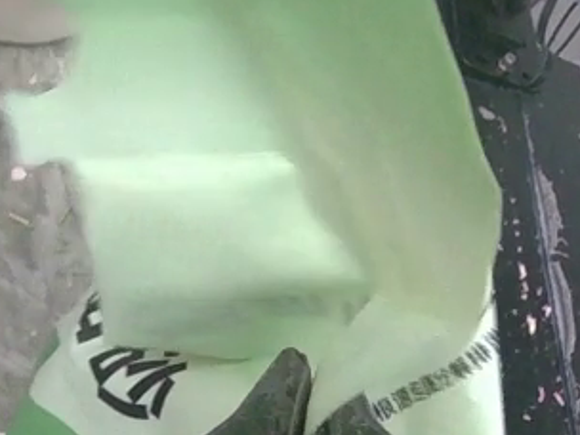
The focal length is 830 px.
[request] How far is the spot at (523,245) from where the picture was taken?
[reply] About 0.478 metres from the camera.
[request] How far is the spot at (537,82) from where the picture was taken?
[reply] About 0.549 metres from the camera.
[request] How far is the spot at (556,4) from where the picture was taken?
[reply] About 0.614 metres from the camera.
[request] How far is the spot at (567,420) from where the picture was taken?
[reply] About 0.419 metres from the camera.
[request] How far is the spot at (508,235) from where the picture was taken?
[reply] About 0.478 metres from the camera.
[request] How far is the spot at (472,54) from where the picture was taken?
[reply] About 0.536 metres from the camera.
